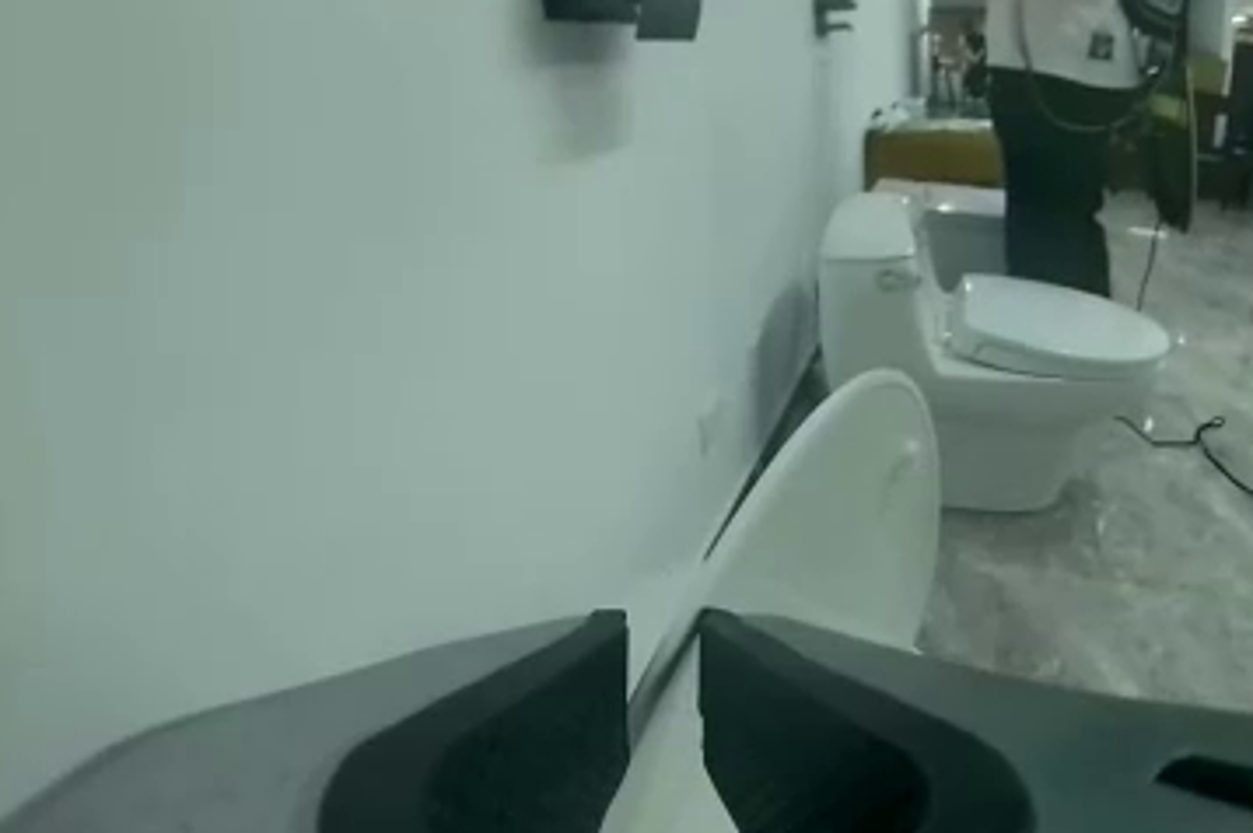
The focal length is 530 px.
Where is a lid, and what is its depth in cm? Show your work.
Position in the image: (869, 225)
Endpoints: (827, 227), (915, 227)
Apparent span = 915 − 827 = 88 px
Physical span ≈ 16.2 cm
Depth = focal length × physical span ÷ apparent span = 530 × 16.2 ÷ 88 = 97.6 cm
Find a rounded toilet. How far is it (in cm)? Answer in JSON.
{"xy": [1020, 369], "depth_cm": 85.7}
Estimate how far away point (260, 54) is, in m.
0.254
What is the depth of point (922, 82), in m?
4.357
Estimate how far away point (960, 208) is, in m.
1.514
